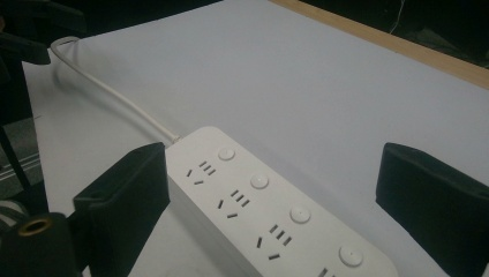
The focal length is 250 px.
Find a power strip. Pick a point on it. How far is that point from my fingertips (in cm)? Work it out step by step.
Where the fingertips would meet: pixel (263, 157), depth ≈ 11.2 cm
Power strip: pixel (271, 212), depth ≈ 18.8 cm
Forward = object depth - fingertip depth = 18.8 - 11.2 = 7.6 cm
Right of the fingertips ≈ 1.2 cm
Down from the fingertips ≈ 4.7 cm
Distance = √(forward² + right² + down²) = √(7.6² + 1.2² + 4.7²) = 9.0 cm
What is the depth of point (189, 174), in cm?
21.4
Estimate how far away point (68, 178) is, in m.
0.254
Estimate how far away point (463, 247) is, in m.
0.067
